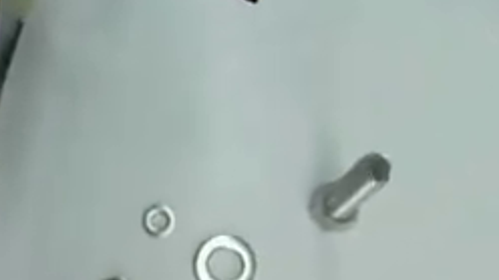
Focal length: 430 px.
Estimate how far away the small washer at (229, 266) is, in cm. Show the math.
Actual size ≈ 3.6 cm
Opposite edges: (194, 266), (254, 266)
Size in the image = 254 - 194 = 60 px
Depth = focal length · actual size / size in the image = 430 · 3.6 / 60 = 25.8 cm
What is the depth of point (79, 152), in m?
0.27
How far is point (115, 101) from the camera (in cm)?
28.6
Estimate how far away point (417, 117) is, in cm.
30.2
